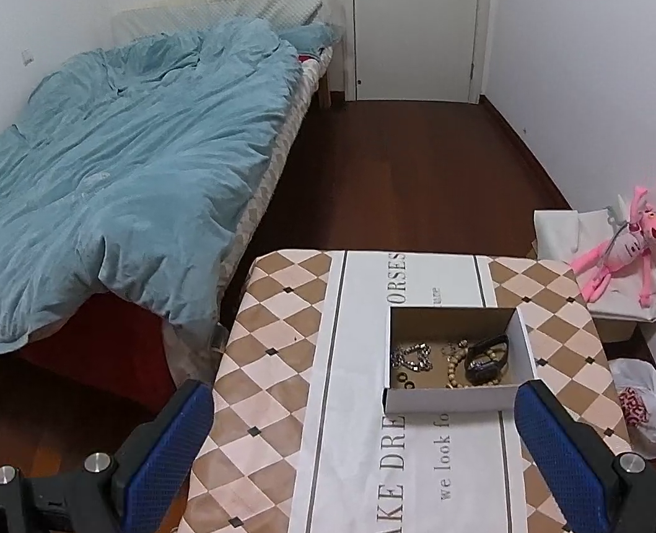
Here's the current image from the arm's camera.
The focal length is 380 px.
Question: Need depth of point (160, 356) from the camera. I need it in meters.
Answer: Looks like 0.598 m.

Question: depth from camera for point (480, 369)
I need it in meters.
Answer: Close to 0.436 m.

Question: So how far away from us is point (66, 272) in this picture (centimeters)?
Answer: It's 48.4 cm away.

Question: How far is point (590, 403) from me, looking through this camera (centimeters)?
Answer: It's 40.2 cm away.

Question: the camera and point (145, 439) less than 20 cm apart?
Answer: Yes.

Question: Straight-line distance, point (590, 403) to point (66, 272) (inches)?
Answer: Around 30.7 in.

